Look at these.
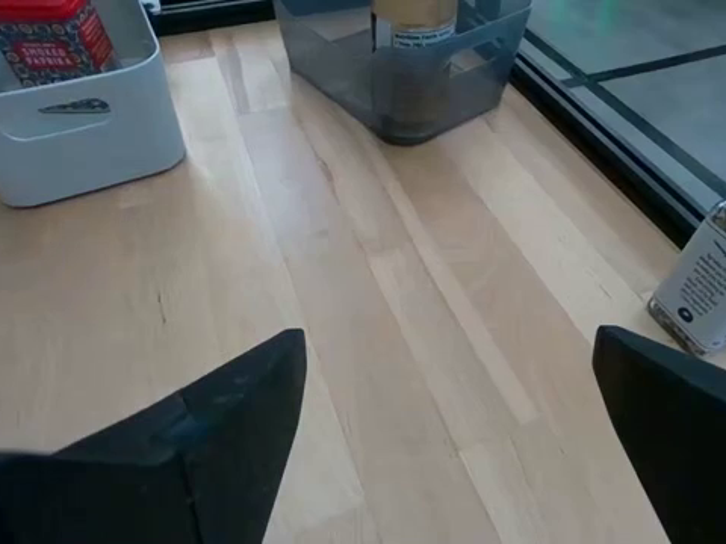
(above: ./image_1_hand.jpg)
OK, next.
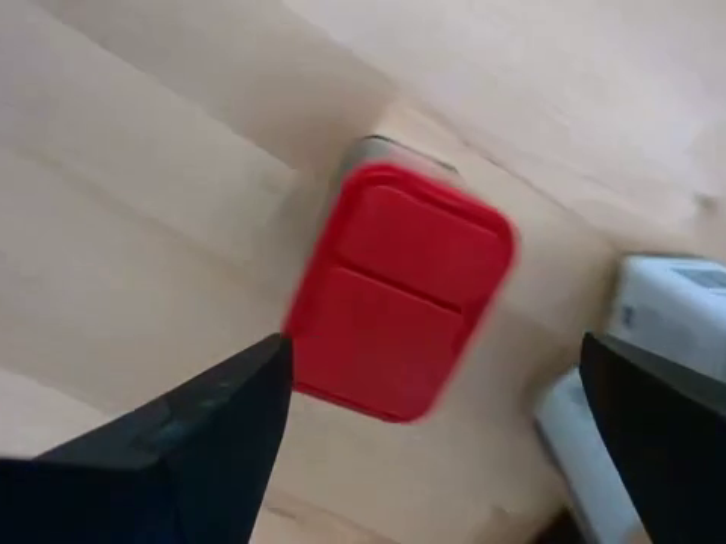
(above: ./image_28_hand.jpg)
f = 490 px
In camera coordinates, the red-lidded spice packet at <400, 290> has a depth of 13.1 centimeters.
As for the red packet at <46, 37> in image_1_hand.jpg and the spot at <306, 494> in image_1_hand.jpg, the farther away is the red packet at <46, 37> in image_1_hand.jpg.
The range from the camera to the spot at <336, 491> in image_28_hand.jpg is 25.3 centimeters.
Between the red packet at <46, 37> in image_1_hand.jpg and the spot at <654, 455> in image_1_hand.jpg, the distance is 46.6 centimeters.
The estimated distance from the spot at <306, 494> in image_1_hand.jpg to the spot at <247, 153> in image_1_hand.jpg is 25.7 centimeters.
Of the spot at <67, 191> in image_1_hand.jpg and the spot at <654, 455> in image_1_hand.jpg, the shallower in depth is the spot at <654, 455> in image_1_hand.jpg.
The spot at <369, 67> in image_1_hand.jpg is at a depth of 34.2 centimeters.
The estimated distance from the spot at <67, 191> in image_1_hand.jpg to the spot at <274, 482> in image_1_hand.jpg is 32.5 centimeters.
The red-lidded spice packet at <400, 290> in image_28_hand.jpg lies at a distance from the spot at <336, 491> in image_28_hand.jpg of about 16.4 centimeters.
